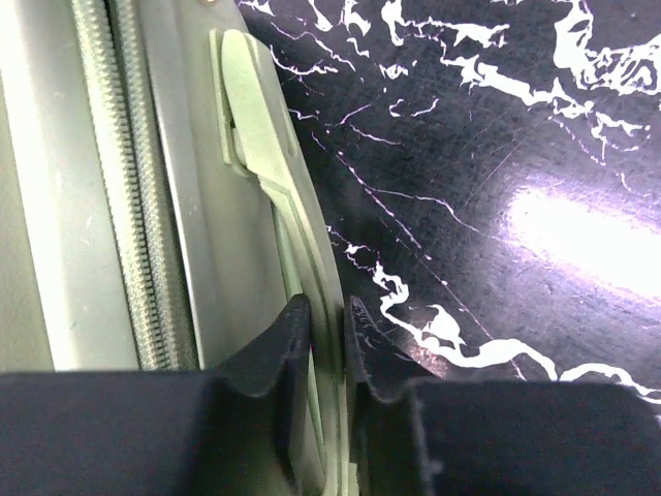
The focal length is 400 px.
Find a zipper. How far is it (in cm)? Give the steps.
Location: (106, 25)
Endpoints: (105, 189), (164, 178)
Span in pixels = √((164 − 105)² + (189 − 178)²) = 60 px
True span ≈ 1.4 cm
Distance from the camera = focal length × true span / span in pixels = 400 × 1.4 / 60 = 9.3 cm
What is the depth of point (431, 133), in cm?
18.9
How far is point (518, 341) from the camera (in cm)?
18.9
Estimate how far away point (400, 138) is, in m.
0.194
